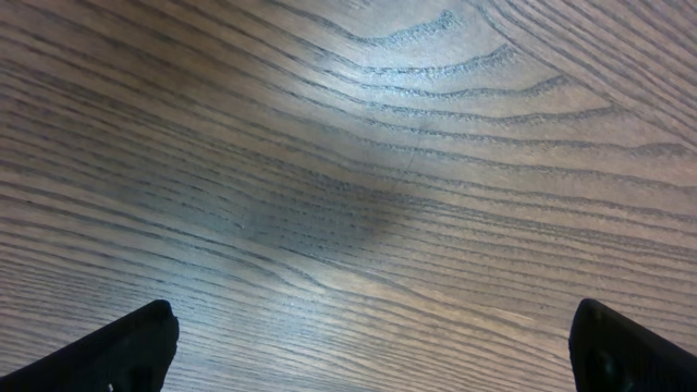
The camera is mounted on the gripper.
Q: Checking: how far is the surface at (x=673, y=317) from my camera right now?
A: Close to 22.6 cm.
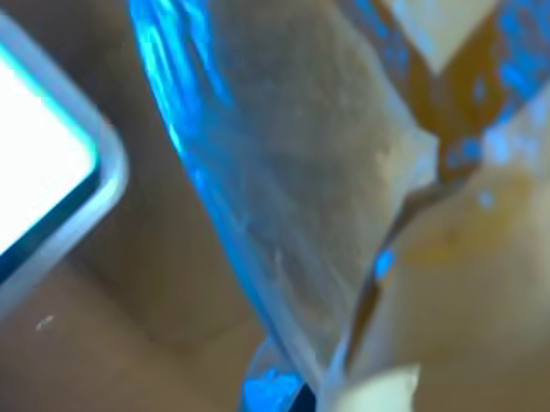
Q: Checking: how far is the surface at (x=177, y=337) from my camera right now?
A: Close to 31.4 cm.
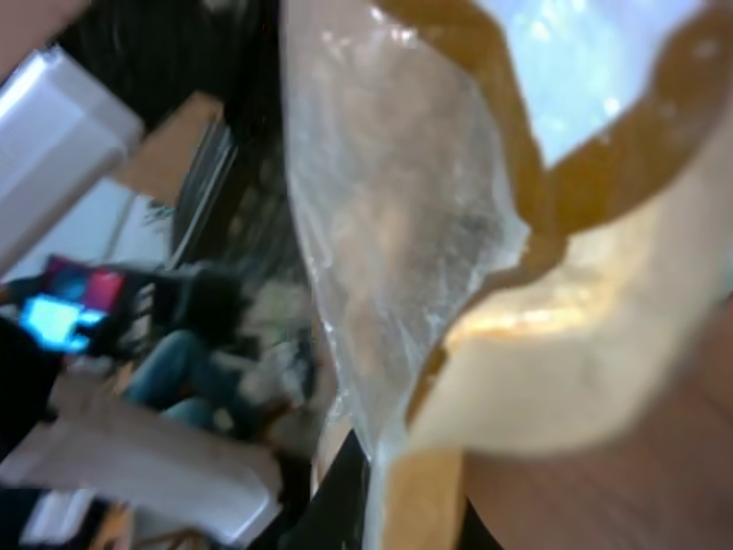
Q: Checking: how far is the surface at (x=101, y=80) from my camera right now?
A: Close to 26.6 cm.
